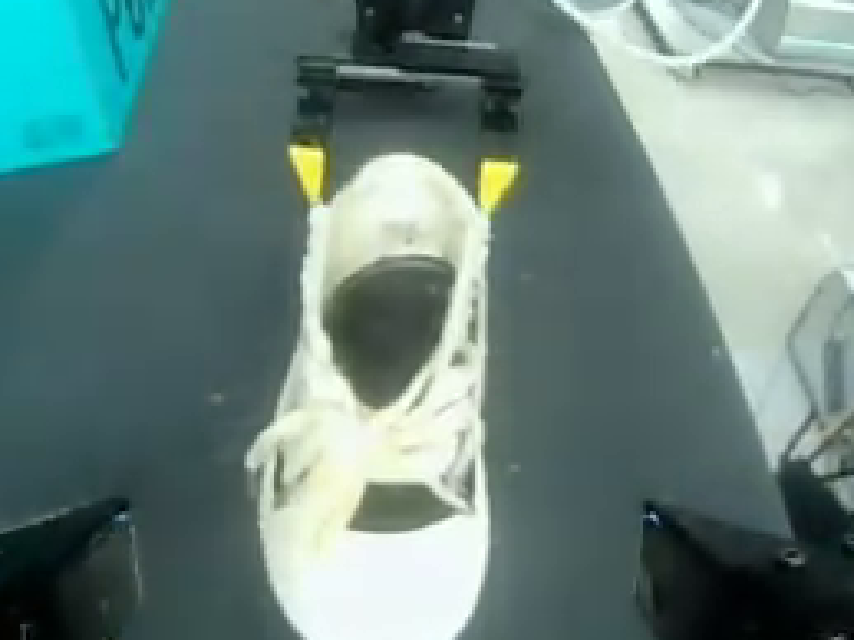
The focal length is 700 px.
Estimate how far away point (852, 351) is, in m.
0.903
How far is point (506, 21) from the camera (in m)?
0.595
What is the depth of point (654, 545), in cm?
9.5
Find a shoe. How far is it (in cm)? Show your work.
Location: (367, 463)
Edge pixels: (278, 412), (479, 412)
Size in pixels = 479 - 278 = 201 px
Real size ≈ 7.7 cm
Distance = focal length × real size / size in pixels = 700 × 7.7 / 201 = 26.8 cm
